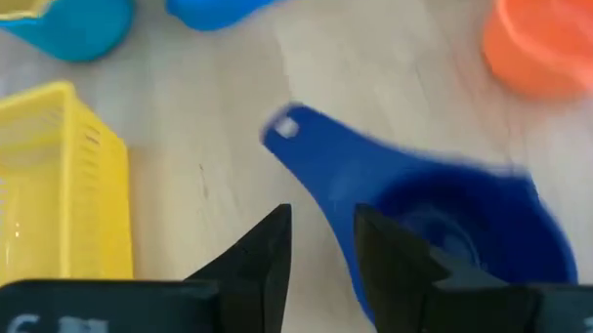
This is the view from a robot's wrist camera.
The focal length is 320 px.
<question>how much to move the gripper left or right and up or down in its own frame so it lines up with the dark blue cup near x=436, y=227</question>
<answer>6.2cm right / 3.0cm down</answer>
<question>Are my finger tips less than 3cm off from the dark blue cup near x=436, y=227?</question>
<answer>no</answer>
